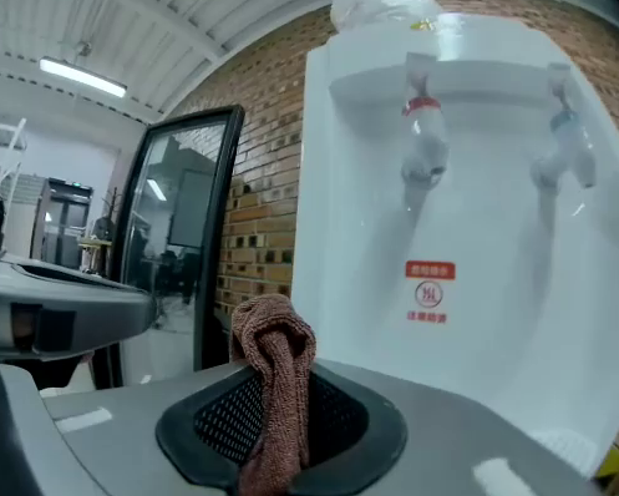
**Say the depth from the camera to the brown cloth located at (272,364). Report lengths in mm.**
76 millimetres

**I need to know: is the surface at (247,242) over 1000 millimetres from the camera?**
no

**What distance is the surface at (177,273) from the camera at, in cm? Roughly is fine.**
41 centimetres

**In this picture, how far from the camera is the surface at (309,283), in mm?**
127 millimetres

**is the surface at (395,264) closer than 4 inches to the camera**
no

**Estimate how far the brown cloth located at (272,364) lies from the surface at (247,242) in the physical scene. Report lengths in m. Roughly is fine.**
0.70 metres

